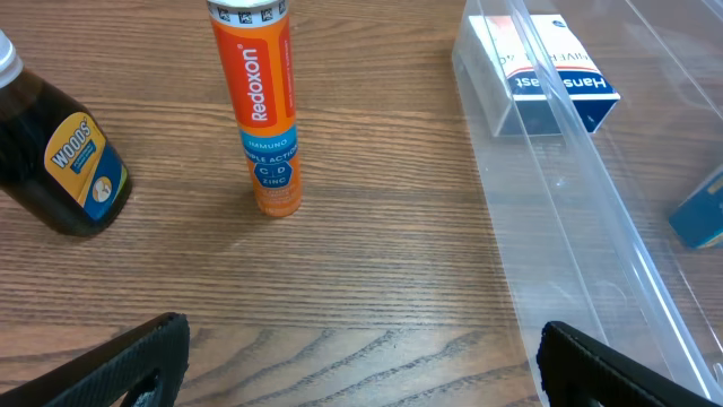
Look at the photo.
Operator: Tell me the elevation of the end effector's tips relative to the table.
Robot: Around 9.4 cm.
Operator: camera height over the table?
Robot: Around 19.2 cm.
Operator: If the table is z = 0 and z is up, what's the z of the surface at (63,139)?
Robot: Around 5.7 cm.
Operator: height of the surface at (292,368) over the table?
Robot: Around 0.0 cm.
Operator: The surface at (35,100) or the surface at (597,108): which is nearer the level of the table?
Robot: The surface at (597,108).
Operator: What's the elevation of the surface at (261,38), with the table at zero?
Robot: Around 11.6 cm.
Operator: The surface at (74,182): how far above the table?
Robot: Around 3.9 cm.
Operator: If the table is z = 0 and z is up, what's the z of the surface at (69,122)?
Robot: Around 6.0 cm.
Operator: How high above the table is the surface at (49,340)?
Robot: Around 0.0 cm.
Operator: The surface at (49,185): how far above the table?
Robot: Around 4.6 cm.
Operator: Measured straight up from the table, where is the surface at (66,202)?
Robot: Around 3.4 cm.
